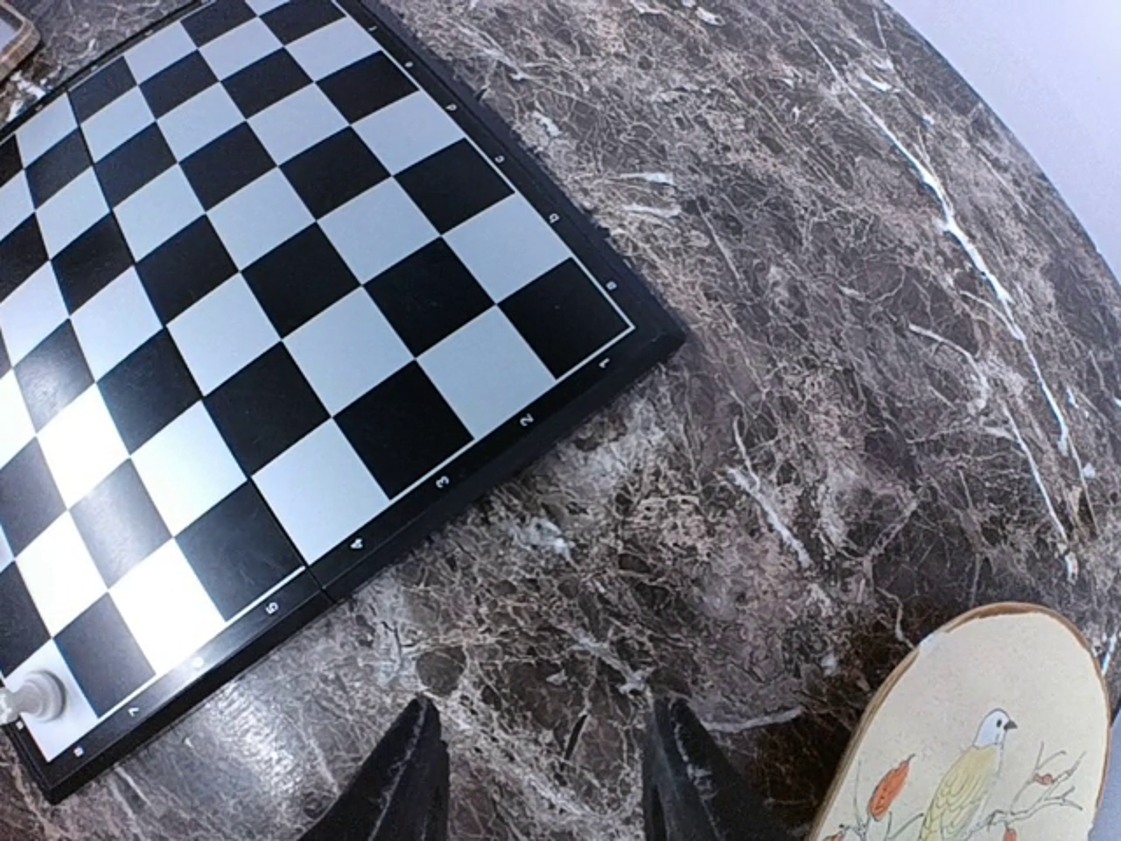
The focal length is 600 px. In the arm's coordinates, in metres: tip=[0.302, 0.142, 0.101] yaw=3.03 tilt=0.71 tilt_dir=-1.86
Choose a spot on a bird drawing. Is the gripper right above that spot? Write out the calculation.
Bird drawing: pixel (964, 789)
Going straight down, the gripper lands at: (504, 654)
Gap right in the image ~ 0.191 m
Gap up in the image ~ -0.080 m
Image right, in the arm's axes = (cos(yaw), sin(yaw)) = (cos(3.03), sin(3.03)) = (-0.994, 0.111)
Image up, in the arm's axes = (-sin(yaw), cos(yaw)) = (-0.111, -0.994)
Move = gap right * image right + gap up * image up = 0.191 * (-0.994, 0.111) + (-0.080) * (-0.111, -0.994) = (-0.181, 0.101) m
Target = tip + move = (0.302, 0.142) + (-0.181, 0.101) = (0.121, 0.243) m
Length of the move = sqrt((-0.181)**2 + 0.101**2) = 0.207 m
Lined up (within 0.02 m)? 0.207 >= 0.02, so no
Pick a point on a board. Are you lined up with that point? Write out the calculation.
Board: pixel (305, 307)
Going straight down, the gripper lands at: (504, 654)
Gap right in the image ~ -0.068 m
Gap up in the image ~ 0.108 m
Image right, in the arm's axes = (cos(yaw), sin(yaw)) = (cos(3.03), sin(3.03)) = (-0.994, 0.111)
Image up, in the arm's axes = (-sin(yaw), cos(yaw)) = (-0.111, -0.994)
Move = gap right * image right + gap up * image up = -0.068 * (-0.994, 0.111) + 0.108 * (-0.111, -0.994) = (0.056, -0.115) m
Target = tip + move = (0.302, 0.142) + (0.056, -0.115) = (0.358, 0.027) m
Length of the move = sqrt(0.056**2 + (-0.115)**2) = 0.128 m
Lined up (within 0.02 m)? 0.128 >= 0.02, so no
